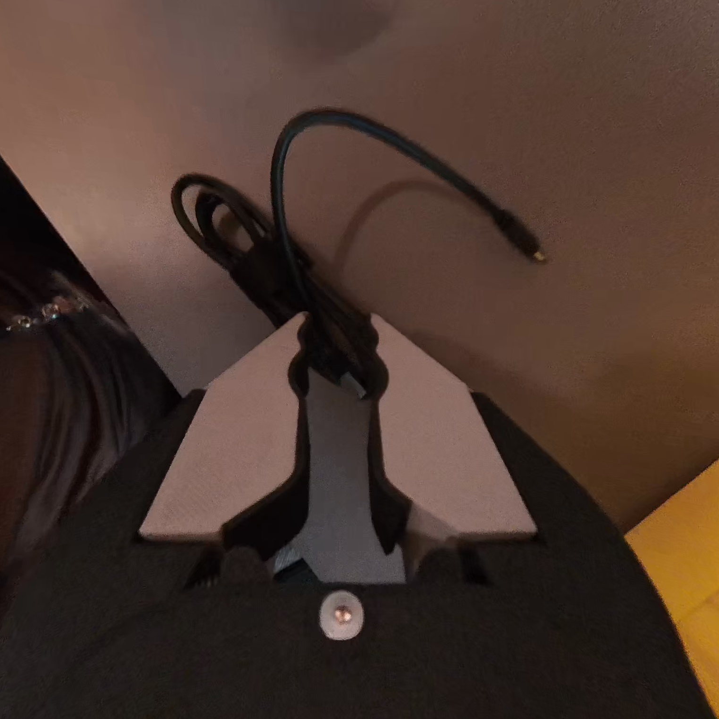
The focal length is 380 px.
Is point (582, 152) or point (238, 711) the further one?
point (582, 152)

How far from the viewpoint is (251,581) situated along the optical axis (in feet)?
0.183

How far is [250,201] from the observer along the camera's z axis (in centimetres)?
18.1

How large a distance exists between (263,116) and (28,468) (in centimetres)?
23.3

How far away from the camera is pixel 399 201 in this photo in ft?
0.601

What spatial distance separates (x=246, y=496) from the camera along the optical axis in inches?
2.69

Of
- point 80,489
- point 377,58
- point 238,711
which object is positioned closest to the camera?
point 238,711

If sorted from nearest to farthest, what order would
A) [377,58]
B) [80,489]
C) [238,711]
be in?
1. [238,711]
2. [377,58]
3. [80,489]

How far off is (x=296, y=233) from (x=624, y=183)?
0.157 metres

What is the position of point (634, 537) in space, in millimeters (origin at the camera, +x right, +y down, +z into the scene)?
(133, 86, 195)

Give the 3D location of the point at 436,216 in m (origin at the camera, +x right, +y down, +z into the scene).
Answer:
(0.036, -0.069, 0.184)

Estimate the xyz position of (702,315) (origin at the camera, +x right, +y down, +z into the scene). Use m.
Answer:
(0.164, -0.022, 0.193)

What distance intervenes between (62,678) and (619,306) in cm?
22.7

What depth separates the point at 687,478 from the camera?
0.202 metres

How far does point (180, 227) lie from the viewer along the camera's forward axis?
0.595 feet

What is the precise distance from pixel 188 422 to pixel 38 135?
19.2 cm

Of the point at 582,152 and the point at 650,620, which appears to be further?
the point at 582,152

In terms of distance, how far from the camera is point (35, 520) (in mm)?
212

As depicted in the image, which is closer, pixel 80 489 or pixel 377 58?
pixel 377 58

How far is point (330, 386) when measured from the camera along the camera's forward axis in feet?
0.631

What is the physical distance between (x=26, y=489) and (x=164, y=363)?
118 millimetres

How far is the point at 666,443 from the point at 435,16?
0.762 ft

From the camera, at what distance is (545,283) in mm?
189
